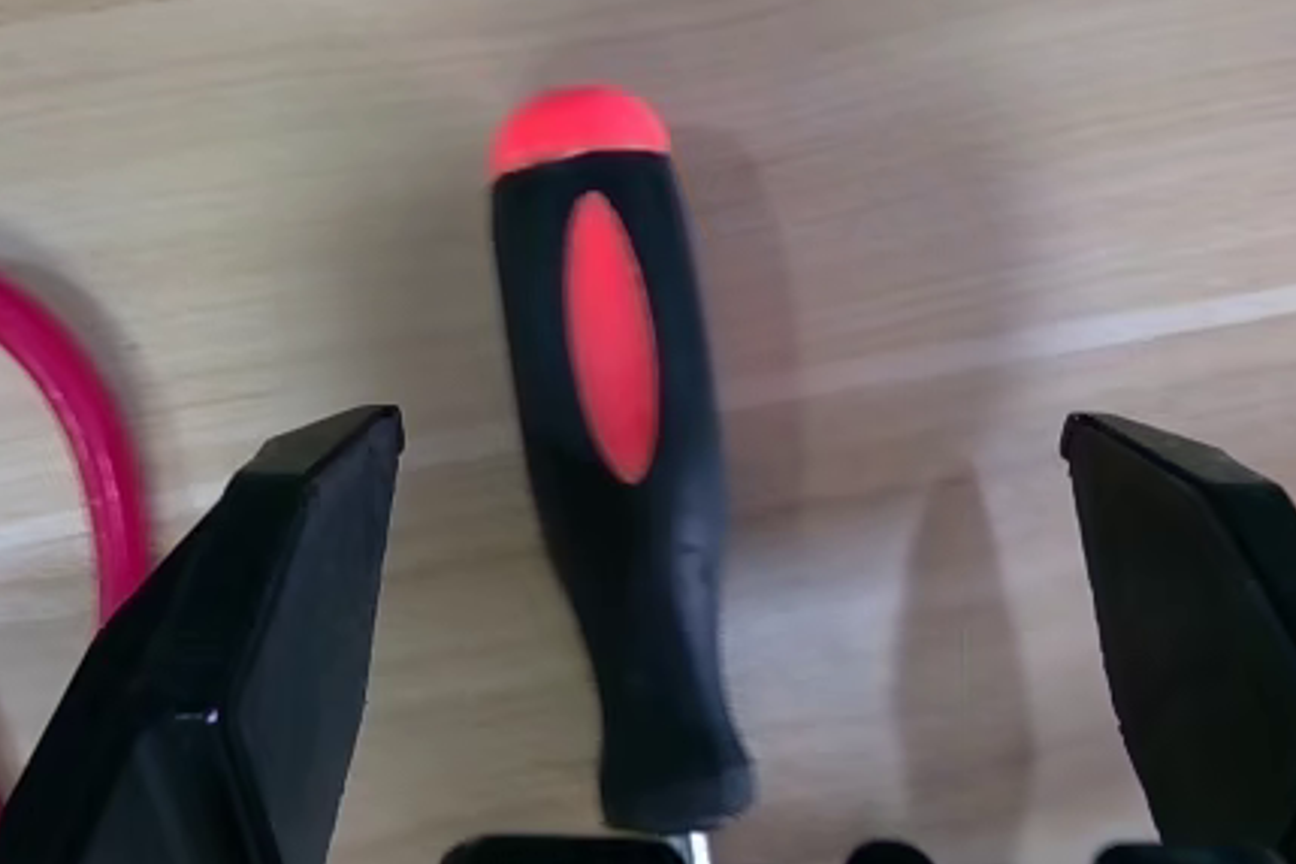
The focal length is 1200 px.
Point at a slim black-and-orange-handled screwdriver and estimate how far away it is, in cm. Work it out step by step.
Pixel: (587, 212)
Edge pixels: (539, 509), (724, 480)
Size in the image = sqrt((724 - 539)^2 + (509 - 480)^2) = 187 px
Real size ≈ 2.1 cm
Depth = focal length * real size / size in the image = 1200 * 2.1 / 187 = 13.5 cm
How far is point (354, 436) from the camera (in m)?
0.12
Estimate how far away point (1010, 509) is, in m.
0.15
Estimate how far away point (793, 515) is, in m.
0.15
